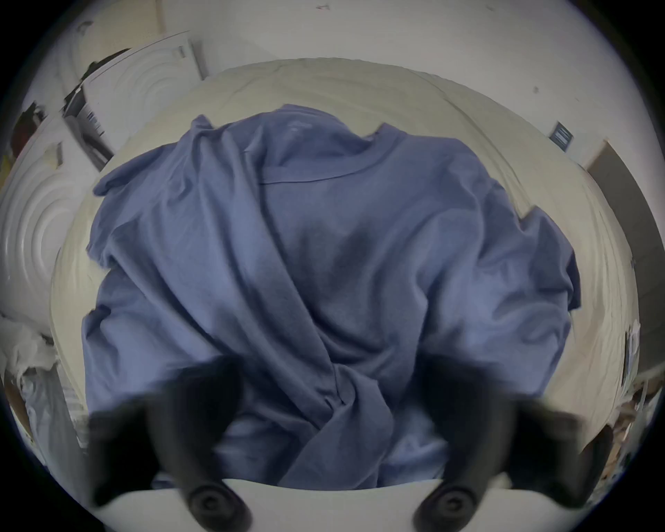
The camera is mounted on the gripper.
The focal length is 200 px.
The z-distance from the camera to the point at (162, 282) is 14 cm.
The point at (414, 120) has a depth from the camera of 19 cm.
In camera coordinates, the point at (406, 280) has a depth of 14 cm.
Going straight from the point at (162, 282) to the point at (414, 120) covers 34 cm.
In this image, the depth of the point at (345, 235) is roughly 16 cm.
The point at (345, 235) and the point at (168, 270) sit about 17 cm from each other.
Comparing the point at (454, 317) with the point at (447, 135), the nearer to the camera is the point at (454, 317).
